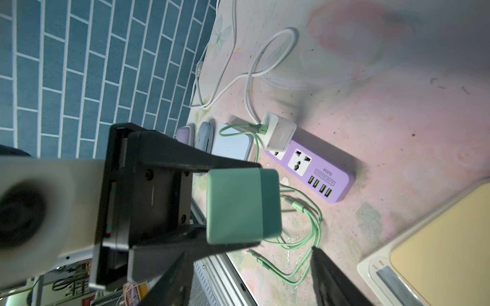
the white adapter seen at (277, 130) L/R of the fingertips - right
fingers to the white adapter seen at (277, 130) forward along the gripper's pointing direction - 8 inches
